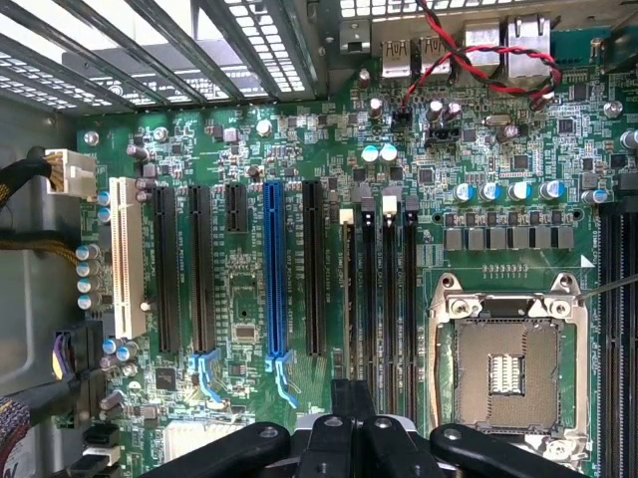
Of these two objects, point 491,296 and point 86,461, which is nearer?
point 491,296

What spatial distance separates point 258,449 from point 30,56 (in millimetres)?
165

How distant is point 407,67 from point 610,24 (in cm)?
8.9

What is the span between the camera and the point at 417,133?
0.653ft

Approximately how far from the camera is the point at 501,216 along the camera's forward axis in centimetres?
19.5

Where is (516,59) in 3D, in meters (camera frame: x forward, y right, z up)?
(0.163, 0.084, 0.078)

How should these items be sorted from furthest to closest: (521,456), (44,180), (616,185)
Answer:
(44,180) > (616,185) > (521,456)

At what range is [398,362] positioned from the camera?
7.99 inches

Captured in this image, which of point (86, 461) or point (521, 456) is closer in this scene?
point (521, 456)

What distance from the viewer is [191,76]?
0.572ft

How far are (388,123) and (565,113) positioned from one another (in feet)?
0.282

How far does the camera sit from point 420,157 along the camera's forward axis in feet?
0.655

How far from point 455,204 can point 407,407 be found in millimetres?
108

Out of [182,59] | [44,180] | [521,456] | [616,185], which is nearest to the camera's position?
[521,456]

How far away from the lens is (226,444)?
0.086 meters

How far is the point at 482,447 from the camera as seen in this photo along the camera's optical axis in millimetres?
85

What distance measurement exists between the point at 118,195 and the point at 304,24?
0.131 m

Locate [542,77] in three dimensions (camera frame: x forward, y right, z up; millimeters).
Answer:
(165, 95, 71)

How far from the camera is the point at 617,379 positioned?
0.188m

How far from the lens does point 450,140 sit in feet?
0.620

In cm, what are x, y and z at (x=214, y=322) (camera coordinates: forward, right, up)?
(21.7, -5.7, -4.3)

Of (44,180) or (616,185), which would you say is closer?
(616,185)

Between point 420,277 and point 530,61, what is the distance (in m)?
0.108
